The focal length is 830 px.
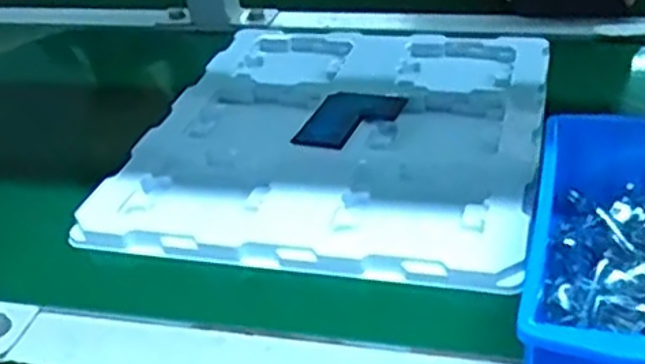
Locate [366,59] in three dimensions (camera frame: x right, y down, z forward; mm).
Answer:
(37, -105, 713)

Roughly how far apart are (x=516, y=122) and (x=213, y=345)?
27.6 centimetres

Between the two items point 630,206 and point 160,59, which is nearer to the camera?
point 630,206

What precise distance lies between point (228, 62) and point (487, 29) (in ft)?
0.769

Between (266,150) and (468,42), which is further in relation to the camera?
(468,42)

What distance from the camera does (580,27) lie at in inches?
29.44

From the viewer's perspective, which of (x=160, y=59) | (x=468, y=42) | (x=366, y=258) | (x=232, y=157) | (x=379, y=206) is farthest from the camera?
(x=160, y=59)

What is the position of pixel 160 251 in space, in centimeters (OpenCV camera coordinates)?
(-9.9, 4.3, 51.4)

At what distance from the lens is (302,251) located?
1.596 feet

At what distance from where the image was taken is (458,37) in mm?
739

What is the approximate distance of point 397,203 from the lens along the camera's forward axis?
0.537m

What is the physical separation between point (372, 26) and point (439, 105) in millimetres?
176

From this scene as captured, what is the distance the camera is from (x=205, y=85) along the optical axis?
0.693 meters

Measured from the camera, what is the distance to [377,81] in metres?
0.676

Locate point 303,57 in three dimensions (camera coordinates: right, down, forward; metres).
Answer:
(-0.017, -0.112, 0.755)

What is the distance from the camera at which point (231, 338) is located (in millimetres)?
449

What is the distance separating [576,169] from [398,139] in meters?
0.151

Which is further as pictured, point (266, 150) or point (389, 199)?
point (266, 150)

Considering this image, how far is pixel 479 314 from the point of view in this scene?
454 mm

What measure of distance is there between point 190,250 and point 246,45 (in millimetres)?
310

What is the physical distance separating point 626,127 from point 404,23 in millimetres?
344

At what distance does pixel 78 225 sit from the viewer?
1.752 feet

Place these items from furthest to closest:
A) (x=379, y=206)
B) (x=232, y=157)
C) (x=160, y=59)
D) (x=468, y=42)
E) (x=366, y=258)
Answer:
(x=160, y=59) > (x=468, y=42) > (x=232, y=157) > (x=379, y=206) > (x=366, y=258)
